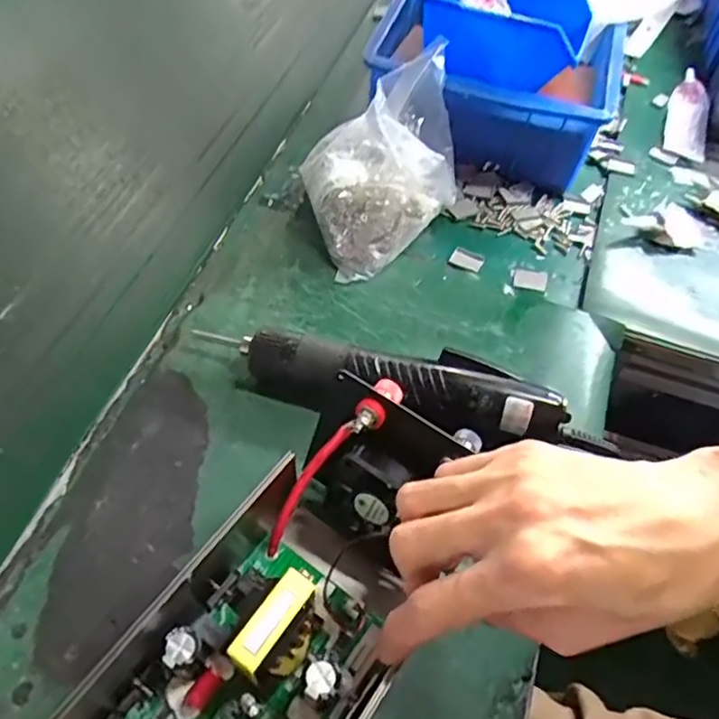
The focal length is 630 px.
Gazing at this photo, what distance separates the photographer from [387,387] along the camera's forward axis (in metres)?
0.32

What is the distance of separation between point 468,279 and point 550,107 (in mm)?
138

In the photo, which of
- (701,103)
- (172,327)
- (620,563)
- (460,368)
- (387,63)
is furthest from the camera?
(701,103)

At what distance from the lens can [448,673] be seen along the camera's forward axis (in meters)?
0.32

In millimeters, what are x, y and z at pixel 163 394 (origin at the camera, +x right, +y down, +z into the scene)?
(-125, 22, 399)

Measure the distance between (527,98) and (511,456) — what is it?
31.7cm

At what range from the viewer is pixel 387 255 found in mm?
465

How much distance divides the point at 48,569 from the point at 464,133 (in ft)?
1.39

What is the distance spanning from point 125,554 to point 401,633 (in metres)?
0.17

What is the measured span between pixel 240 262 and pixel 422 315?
0.14 metres

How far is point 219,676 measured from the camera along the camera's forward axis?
0.29 m

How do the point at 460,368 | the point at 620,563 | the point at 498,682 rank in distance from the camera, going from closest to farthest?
the point at 620,563, the point at 498,682, the point at 460,368

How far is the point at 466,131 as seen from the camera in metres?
0.50

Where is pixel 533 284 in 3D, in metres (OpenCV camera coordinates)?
(0.132, -0.056, 0.474)

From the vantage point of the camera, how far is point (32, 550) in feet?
1.12

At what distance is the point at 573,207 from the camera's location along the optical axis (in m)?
0.52

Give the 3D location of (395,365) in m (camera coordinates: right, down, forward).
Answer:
(0.022, 0.004, 0.384)

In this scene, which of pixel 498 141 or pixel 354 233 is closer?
pixel 354 233

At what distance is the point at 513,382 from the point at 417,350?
7.6cm

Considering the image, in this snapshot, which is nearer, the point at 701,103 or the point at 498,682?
the point at 498,682

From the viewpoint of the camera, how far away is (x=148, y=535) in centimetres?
34.9

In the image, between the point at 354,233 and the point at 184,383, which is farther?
the point at 354,233

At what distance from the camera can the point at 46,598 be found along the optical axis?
0.33 meters
